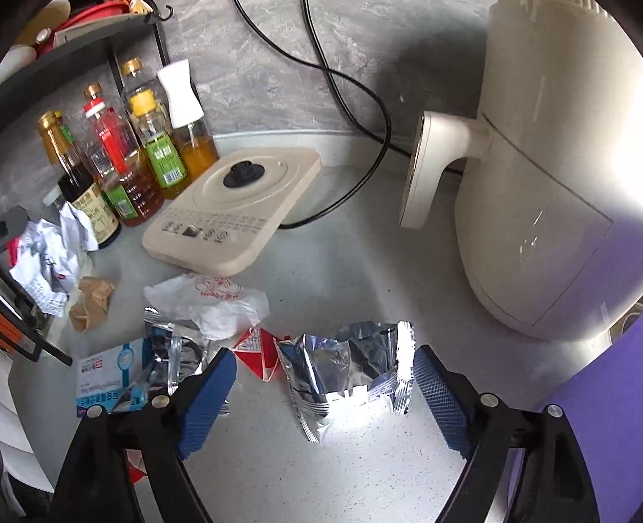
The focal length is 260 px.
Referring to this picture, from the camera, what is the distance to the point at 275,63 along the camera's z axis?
27.6cm

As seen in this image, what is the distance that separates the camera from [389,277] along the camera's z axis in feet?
0.746

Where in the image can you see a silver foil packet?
[349, 368]

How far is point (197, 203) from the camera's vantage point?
0.293 m

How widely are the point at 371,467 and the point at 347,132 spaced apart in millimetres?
375

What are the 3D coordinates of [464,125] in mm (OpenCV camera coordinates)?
(102, -100, 148)

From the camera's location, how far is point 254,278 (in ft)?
0.791

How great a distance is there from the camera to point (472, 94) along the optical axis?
0.230 meters

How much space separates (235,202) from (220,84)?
0.221 meters

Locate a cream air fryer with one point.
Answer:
[556, 178]

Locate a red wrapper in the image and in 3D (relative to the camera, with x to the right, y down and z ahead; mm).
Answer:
(256, 351), at (-50, 68, 186)

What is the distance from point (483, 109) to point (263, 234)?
229 millimetres

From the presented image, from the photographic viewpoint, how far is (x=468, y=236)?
195mm

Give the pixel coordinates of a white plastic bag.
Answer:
(208, 300)

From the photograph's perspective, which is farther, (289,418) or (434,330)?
(434,330)

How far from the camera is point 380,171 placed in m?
0.342

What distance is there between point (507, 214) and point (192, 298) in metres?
0.245

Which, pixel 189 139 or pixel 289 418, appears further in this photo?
pixel 189 139

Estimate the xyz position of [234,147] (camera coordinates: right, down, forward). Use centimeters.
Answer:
(-14.5, -19.2, 38.9)

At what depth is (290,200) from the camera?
0.278 m

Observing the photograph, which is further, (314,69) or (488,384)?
(314,69)
